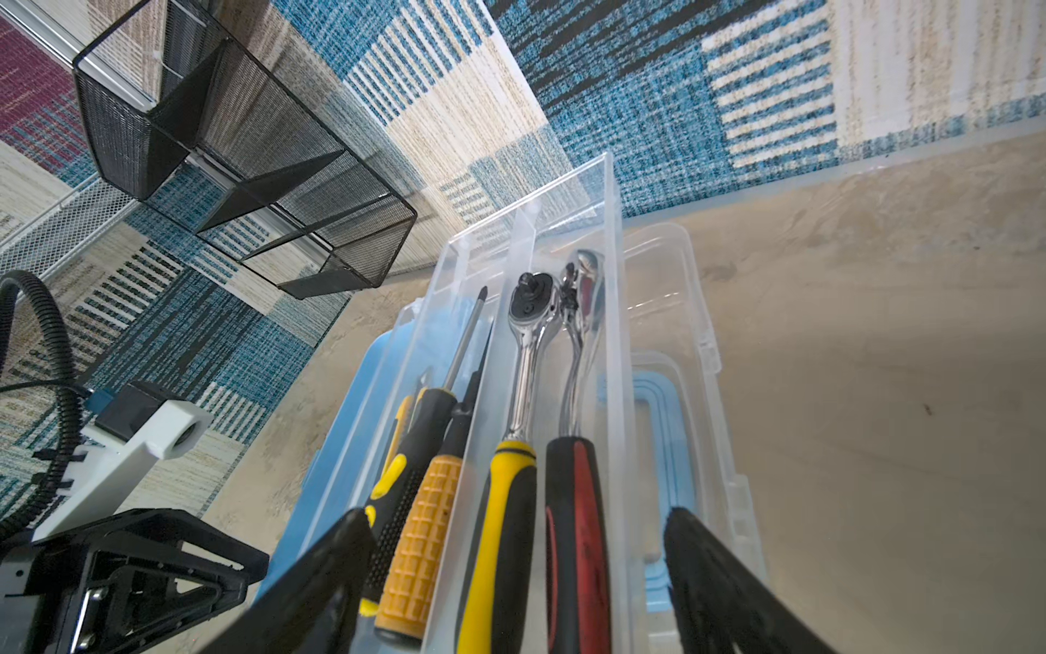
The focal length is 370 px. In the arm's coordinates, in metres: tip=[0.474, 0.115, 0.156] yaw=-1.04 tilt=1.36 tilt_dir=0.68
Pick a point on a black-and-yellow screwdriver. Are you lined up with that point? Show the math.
Black-and-yellow screwdriver: pixel (397, 486)
Where the gripper would land if lowered vertically: (542, 549)
Error right in the picture ≈ -0.065 m
Error up in the picture ≈ 0.034 m
Picture right, in the arm's axes = (cos(yaw), sin(yaw)) = (cos(-1.04), sin(-1.04)) = (0.506, -0.862)
Picture up, in the arm's axes = (-sin(yaw), cos(yaw)) = (0.862, 0.506)
Move = error right × picture right + error up × picture up = -0.065 × (0.506, -0.862) + 0.034 × (0.862, 0.506) = (-0.004, 0.073) m
New position = tip + move = (0.474, 0.115) + (-0.004, 0.073) = (0.470, 0.188) m
Distance to move = √((-0.004)² + 0.073²) = 0.073 m
Lined up (within 0.02 m)? 0.073 ≥ 0.02, so no
